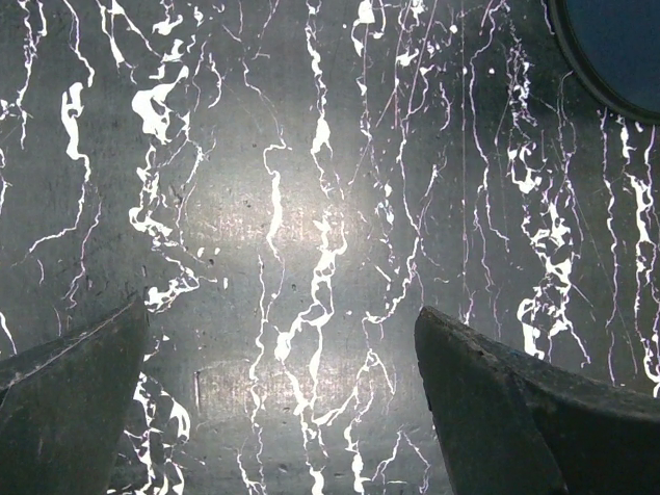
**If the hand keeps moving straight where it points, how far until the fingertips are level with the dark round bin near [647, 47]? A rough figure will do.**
about 28 cm

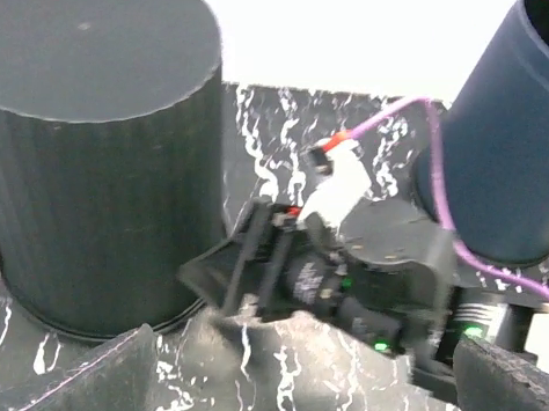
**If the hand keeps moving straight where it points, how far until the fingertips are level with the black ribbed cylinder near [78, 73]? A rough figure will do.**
about 21 cm

